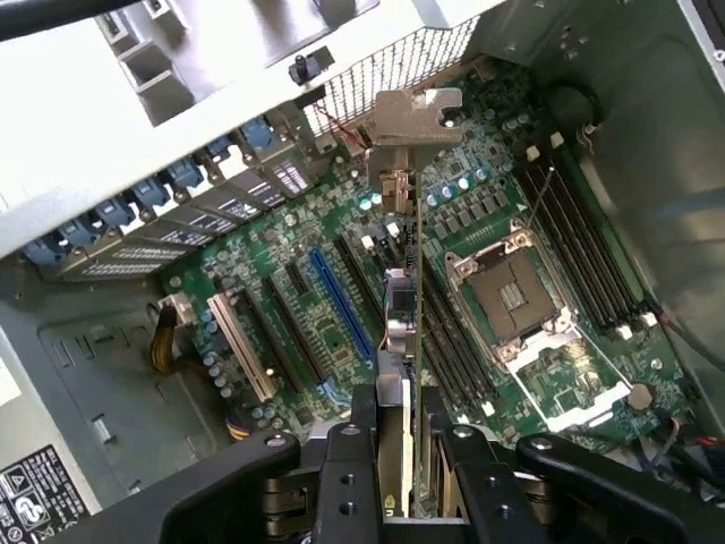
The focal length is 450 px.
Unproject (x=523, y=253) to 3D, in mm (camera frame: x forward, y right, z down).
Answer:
(334, 122, -18)

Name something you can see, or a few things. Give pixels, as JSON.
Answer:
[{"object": "silver bracket", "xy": [412, 119]}]

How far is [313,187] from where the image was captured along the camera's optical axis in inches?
13.30

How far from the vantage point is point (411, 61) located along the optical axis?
0.829 ft

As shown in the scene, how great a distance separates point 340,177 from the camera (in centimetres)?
33.7

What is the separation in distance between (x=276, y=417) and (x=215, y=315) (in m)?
0.090

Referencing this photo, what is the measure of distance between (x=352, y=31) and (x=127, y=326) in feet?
0.734

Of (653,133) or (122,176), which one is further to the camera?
(653,133)

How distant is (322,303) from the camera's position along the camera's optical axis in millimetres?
339

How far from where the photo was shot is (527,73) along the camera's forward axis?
334 millimetres

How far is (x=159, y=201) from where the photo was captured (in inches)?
8.68

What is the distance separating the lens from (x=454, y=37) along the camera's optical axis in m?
0.254

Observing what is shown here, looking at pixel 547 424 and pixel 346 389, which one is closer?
pixel 547 424

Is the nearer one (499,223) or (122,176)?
(122,176)

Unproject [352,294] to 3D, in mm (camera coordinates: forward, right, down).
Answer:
(338, -7, 13)

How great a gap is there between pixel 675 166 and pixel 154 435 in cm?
33.3

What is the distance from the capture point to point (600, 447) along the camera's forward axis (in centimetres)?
33.4

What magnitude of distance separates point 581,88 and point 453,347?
0.639 feet
